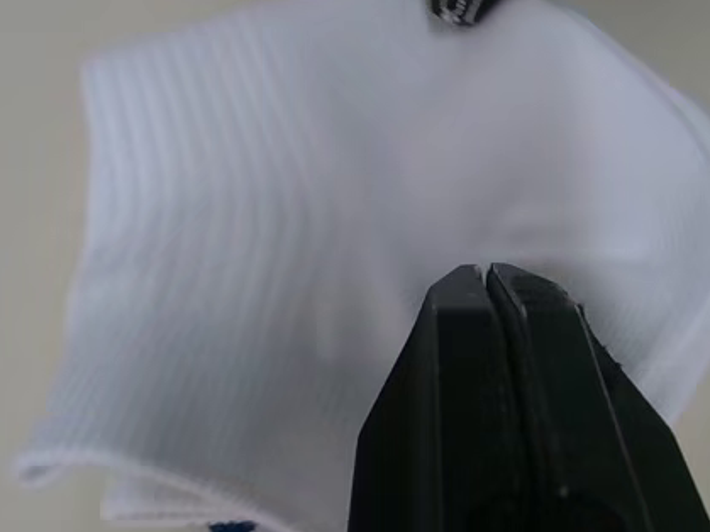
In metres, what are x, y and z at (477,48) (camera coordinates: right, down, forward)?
(0.022, -0.039, 0.117)

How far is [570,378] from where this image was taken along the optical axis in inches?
2.51

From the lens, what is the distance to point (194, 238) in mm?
104

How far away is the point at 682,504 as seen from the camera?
0.184 ft

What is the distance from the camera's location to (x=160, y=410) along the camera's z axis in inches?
3.51

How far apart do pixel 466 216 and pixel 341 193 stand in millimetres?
20

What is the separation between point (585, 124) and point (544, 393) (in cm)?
6.2

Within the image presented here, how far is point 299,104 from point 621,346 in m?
0.065

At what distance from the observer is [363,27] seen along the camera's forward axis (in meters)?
0.121

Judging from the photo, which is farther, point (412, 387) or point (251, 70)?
point (251, 70)

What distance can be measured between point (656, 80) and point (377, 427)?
80mm

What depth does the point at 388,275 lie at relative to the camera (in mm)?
101

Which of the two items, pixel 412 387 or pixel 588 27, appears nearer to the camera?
pixel 412 387

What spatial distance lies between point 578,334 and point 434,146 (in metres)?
0.053

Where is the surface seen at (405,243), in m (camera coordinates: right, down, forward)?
(0.008, -0.004, 0.105)

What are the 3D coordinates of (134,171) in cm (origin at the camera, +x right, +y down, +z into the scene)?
(-3.5, -1.5, 11.2)

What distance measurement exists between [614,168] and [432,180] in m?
0.029

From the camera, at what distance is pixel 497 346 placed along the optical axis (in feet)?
0.230

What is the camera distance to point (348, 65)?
4.64 inches

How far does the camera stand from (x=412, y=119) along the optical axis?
11.5cm

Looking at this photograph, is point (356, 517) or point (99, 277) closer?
point (356, 517)
